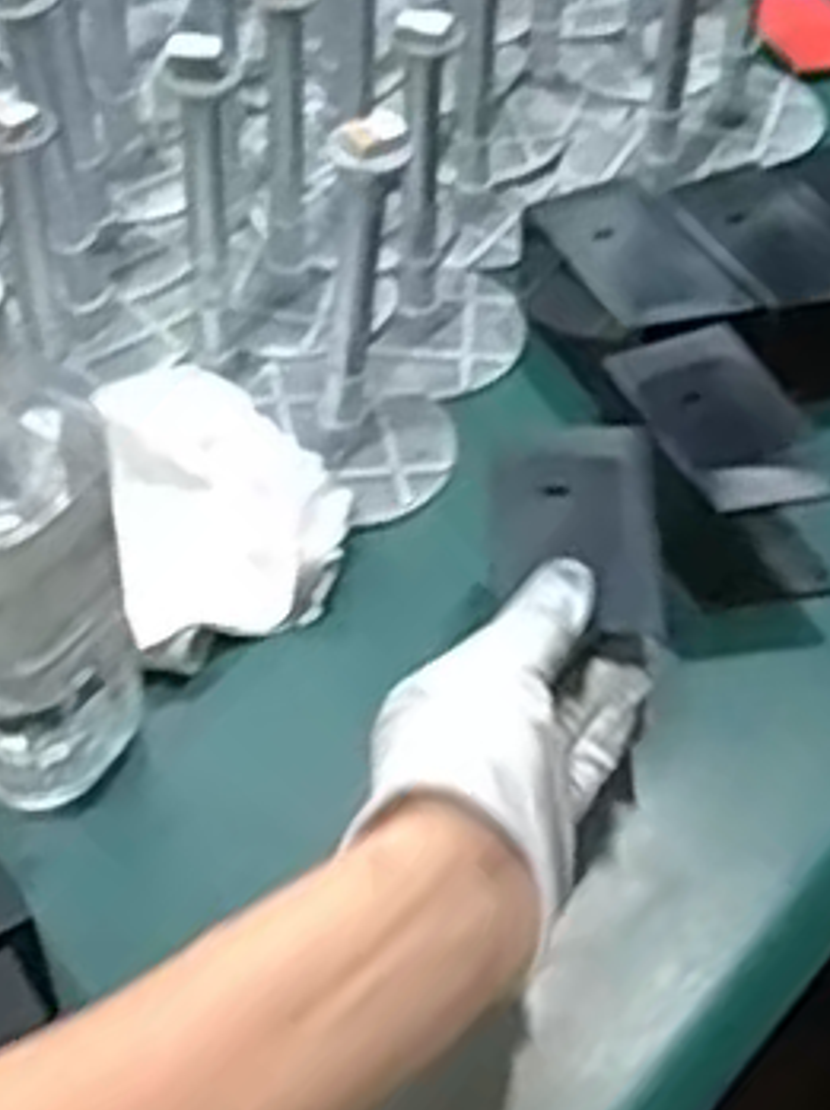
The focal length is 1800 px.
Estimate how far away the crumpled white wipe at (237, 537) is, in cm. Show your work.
Edges: (189, 364), (189, 671)
Physical size ~ 11.8 cm
Size in the image = 671 - 364 = 307 px
Depth = focal length * physical size / size in the image = 1800 * 11.8 / 307 = 69.2 cm
